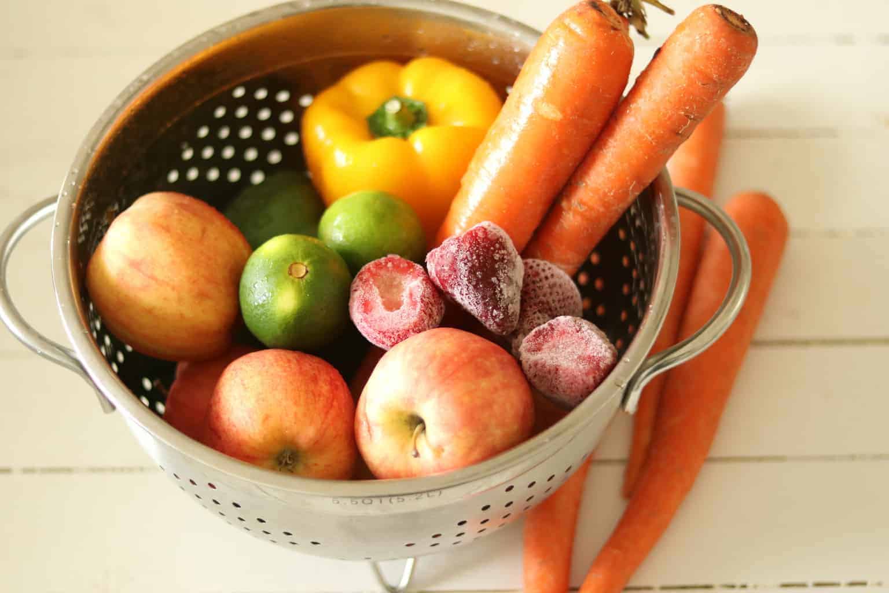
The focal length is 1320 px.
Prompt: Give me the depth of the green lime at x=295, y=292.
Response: 49.7 centimeters

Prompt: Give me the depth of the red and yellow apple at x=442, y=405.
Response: 46.0 centimeters

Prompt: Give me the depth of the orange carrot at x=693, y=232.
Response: 63.4 centimeters

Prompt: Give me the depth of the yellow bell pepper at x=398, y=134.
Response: 59.2 centimeters

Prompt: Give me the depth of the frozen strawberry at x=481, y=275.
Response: 48.8 centimeters

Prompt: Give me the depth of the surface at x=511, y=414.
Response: 46.9 centimeters

